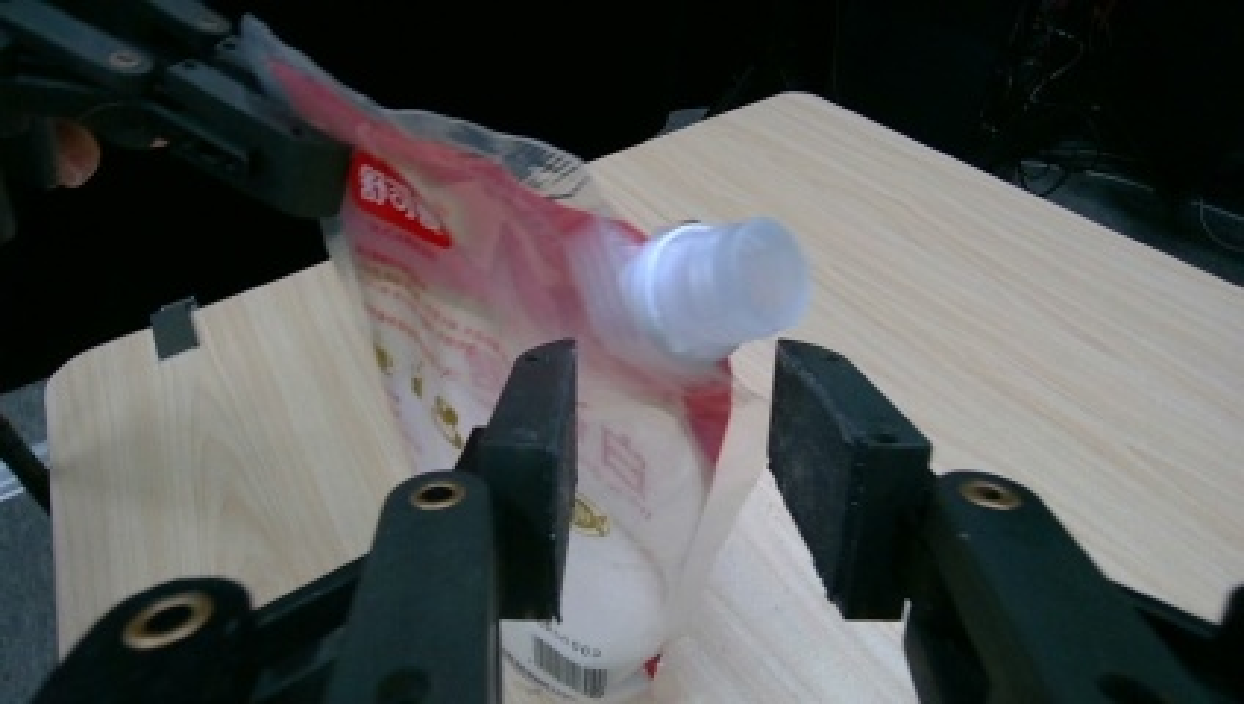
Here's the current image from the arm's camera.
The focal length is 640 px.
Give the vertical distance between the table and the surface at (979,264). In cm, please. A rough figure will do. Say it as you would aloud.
zero centimetres

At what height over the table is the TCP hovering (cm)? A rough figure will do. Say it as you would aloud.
seventeen centimetres

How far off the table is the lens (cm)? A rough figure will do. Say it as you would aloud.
twenty-five centimetres

